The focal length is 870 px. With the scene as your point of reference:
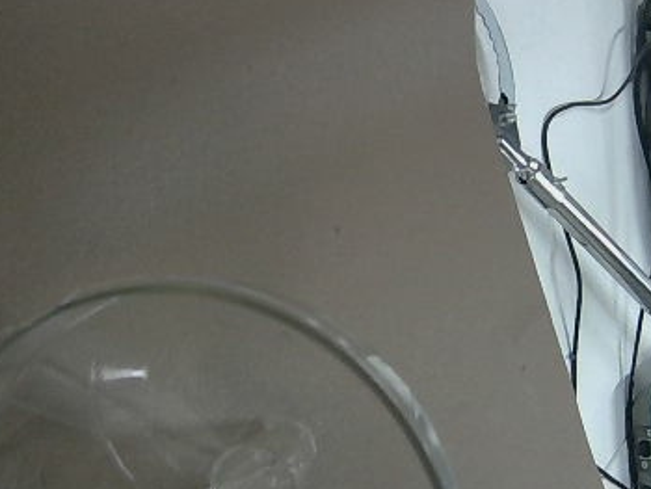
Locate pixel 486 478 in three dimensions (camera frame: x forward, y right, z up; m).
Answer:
(0.337, 0.063, -0.092)

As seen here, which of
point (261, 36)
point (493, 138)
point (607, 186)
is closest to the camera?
point (261, 36)

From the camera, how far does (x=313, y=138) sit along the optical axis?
28.9 cm

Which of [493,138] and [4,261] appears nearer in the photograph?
[4,261]

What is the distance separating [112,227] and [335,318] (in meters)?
0.087

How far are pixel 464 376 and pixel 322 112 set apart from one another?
0.118 meters

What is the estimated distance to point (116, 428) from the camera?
0.727 feet

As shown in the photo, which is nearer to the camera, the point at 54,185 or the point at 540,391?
the point at 54,185

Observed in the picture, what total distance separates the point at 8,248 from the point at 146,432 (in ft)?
0.196

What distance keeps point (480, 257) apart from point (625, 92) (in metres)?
0.448

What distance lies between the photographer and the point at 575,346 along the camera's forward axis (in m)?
0.611

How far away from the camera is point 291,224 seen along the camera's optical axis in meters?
0.276

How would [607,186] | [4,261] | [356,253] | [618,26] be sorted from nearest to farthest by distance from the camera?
1. [4,261]
2. [356,253]
3. [607,186]
4. [618,26]

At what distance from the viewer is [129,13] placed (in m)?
0.240

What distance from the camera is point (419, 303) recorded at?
1.048ft

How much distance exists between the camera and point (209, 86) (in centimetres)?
25.8

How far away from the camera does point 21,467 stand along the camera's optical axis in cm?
20.3

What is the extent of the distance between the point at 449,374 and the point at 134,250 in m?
0.144

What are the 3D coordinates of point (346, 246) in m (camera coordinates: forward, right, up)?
(0.294, 0.007, -0.001)

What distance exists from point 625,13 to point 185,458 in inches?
25.76

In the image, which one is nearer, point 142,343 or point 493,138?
point 142,343

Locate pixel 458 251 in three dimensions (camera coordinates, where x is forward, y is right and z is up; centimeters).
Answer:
(34.2, 5.3, -0.3)

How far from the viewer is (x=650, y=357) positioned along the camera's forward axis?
2.270 ft
